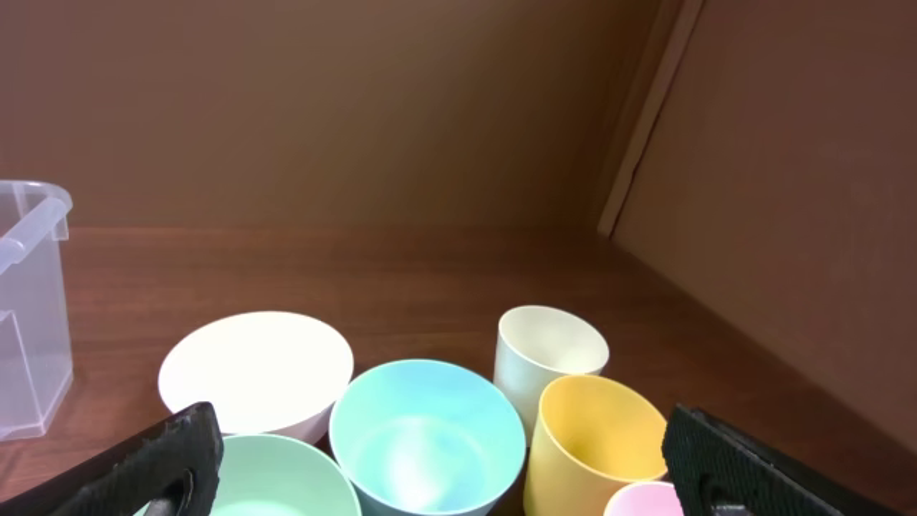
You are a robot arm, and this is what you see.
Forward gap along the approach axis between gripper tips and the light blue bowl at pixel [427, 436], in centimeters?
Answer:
17.7 cm
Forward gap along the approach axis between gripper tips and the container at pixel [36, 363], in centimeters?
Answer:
15.0 cm
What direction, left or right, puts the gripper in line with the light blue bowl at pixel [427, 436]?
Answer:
left
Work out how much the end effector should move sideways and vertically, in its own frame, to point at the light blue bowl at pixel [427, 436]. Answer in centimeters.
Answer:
2.0 cm to the left / 18.4 cm down
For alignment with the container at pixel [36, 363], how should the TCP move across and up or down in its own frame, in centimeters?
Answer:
25.1 cm to the left / 10.1 cm down
